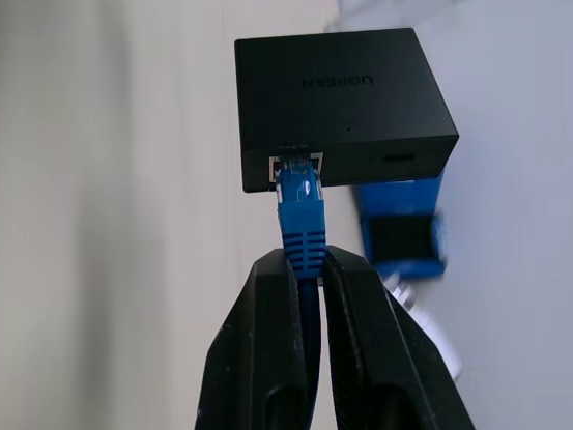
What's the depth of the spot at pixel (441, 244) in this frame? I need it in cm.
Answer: 67.8 centimetres
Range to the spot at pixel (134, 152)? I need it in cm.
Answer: 25.5 centimetres
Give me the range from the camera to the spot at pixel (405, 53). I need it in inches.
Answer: 4.8 inches
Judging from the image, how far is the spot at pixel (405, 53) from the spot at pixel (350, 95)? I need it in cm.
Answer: 2.5 centimetres
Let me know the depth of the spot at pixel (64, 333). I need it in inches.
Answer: 7.3 inches
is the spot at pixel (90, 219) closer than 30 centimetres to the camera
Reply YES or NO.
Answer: YES
